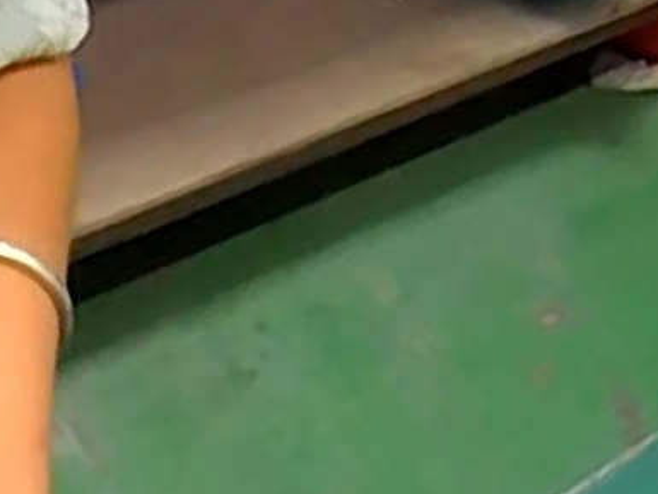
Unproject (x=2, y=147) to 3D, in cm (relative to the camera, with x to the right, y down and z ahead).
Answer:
(-8.9, -2.7, 35.3)

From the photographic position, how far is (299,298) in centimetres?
121.9

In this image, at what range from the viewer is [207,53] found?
121.5cm

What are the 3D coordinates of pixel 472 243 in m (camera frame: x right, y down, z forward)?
(0.143, -0.004, 1.285)

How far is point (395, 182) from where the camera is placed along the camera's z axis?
1287mm

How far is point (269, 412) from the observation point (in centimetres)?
117.3

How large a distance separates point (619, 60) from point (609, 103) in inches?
2.12

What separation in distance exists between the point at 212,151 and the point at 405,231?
21.6cm

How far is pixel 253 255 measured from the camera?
1255 mm

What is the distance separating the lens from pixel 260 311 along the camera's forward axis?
1.214m

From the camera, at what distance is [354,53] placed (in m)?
1.213

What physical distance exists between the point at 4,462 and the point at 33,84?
12.7 centimetres

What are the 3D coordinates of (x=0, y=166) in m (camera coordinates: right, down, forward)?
(-0.089, -0.022, 0.351)

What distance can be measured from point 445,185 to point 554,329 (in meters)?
0.183

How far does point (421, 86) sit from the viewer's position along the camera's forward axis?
118.9 centimetres

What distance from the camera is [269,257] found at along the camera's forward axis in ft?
4.109
